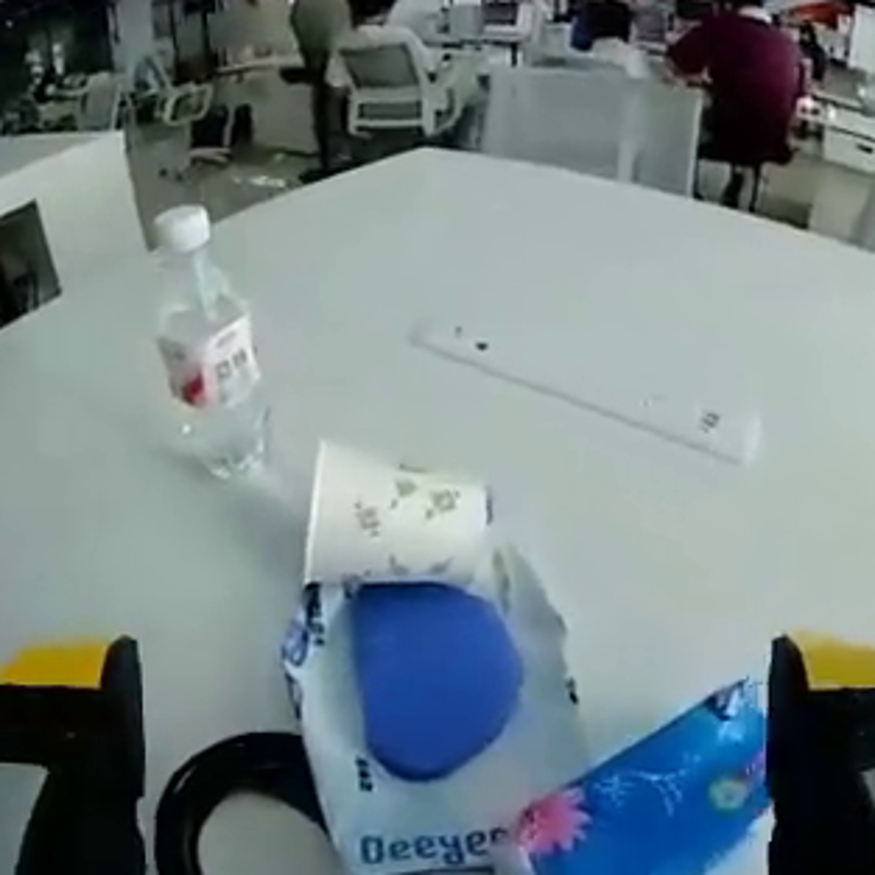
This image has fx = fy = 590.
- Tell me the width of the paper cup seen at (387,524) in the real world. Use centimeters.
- Somewhere near 5.4 cm.
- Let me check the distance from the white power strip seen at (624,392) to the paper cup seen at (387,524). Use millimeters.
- That's roughly 269 mm.
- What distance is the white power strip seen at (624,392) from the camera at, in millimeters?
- Somewhere near 461 mm.
